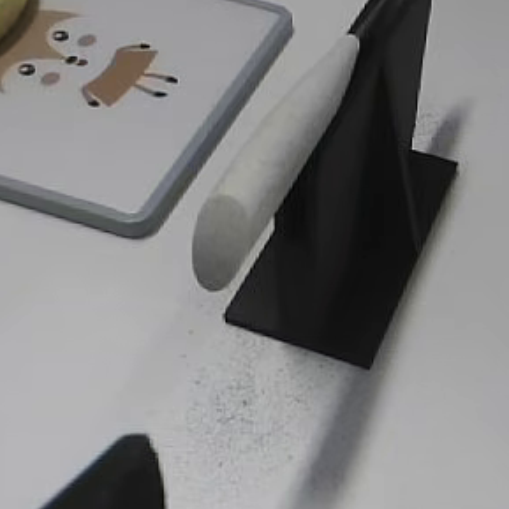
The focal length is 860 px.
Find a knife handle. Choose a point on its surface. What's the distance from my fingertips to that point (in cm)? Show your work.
Where the fingertips would meet: pixel (365, 499), depth ≈ 12.1 cm
Knife handle: pixel (254, 187), depth ≈ 27.4 cm
Forward = object depth - fingertip depth = 27.4 - 12.1 = 15.3 cm
Right of the fingertips ≈ -3.7 cm
Down from the fingertips ≈ -6.7 cm
Total distance = √(forward² + right² + down²) = √(15.3² + (-3.7)² + (-6.7)²) = 17.1 cm
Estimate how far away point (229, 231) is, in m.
0.271
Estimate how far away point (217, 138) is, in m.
0.508
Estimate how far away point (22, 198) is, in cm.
46.3
